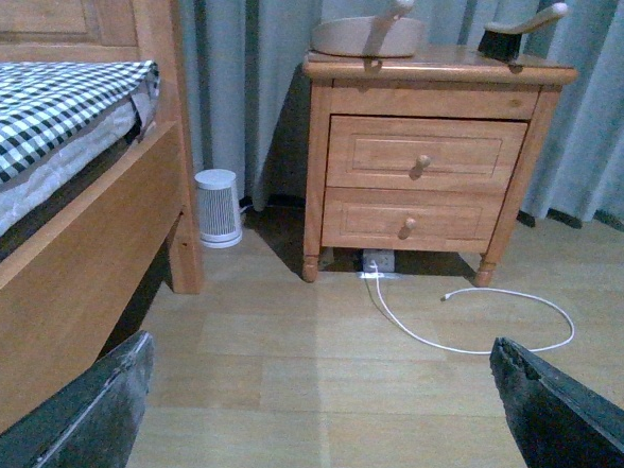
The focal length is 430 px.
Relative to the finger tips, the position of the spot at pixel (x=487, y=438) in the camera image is lower.
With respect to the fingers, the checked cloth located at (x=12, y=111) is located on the left.
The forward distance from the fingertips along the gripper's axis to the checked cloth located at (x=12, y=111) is 33.5 cm.
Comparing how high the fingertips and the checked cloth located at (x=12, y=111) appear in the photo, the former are lower.
